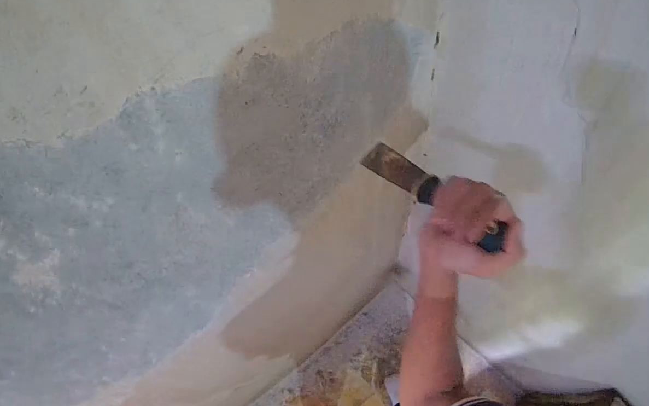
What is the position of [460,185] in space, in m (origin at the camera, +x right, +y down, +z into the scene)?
(0.124, -0.014, 0.288)

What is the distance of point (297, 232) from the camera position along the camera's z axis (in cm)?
50.5

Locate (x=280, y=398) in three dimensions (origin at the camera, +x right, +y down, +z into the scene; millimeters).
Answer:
(-182, 900, 1340)

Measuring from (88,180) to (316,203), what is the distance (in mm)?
330

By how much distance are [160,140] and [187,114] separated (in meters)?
0.030

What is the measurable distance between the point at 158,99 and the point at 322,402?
59.92 inches

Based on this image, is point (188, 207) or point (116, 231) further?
point (188, 207)

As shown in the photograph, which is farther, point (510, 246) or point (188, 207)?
point (188, 207)

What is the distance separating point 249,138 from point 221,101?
58 millimetres

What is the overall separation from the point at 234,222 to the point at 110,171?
17.5 cm

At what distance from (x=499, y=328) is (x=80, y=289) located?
3.764 ft

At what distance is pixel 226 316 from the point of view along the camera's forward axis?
0.519 meters

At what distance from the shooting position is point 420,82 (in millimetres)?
490

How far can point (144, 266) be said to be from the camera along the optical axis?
0.302 meters

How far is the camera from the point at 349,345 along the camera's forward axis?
1.443 metres

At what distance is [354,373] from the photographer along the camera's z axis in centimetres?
141.0

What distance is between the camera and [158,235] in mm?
290

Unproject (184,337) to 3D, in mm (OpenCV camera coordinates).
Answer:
(-209, 211, 455)

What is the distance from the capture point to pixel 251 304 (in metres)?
0.560

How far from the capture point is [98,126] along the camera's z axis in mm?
181
